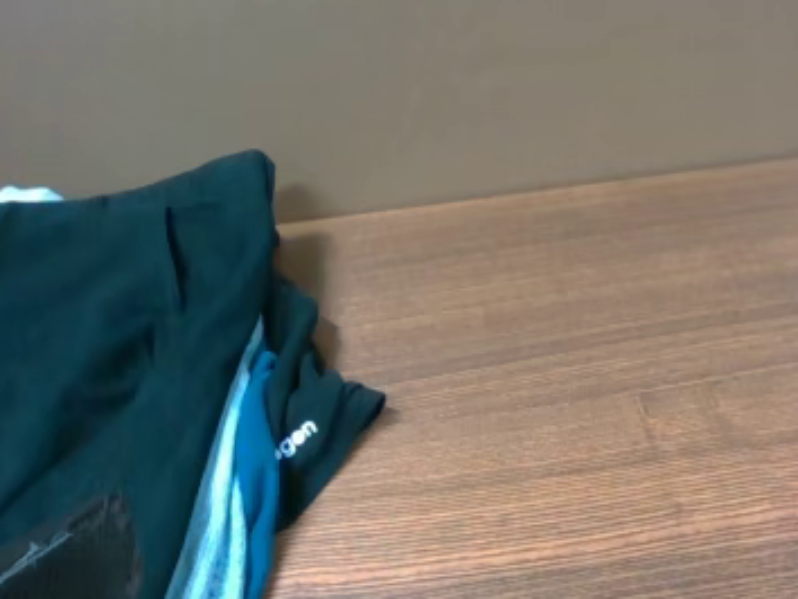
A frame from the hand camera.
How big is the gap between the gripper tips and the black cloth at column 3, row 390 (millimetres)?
347
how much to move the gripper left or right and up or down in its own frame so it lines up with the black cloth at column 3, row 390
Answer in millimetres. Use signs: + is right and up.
[-237, -132]
